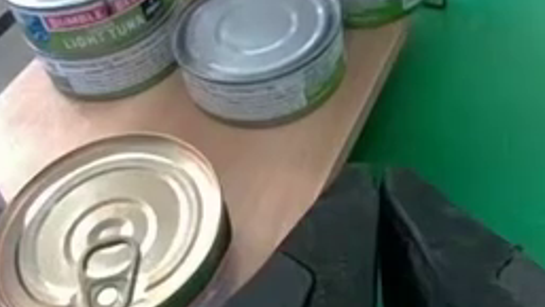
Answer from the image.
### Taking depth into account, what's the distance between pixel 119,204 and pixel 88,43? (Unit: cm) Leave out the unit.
11.1

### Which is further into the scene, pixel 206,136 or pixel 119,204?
pixel 206,136

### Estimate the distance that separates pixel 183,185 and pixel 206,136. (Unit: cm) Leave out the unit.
7.2

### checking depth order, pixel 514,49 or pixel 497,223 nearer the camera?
pixel 497,223

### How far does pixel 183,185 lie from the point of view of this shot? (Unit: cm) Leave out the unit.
27.0

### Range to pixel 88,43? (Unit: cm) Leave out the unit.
34.6

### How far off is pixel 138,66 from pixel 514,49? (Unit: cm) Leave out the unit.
21.7

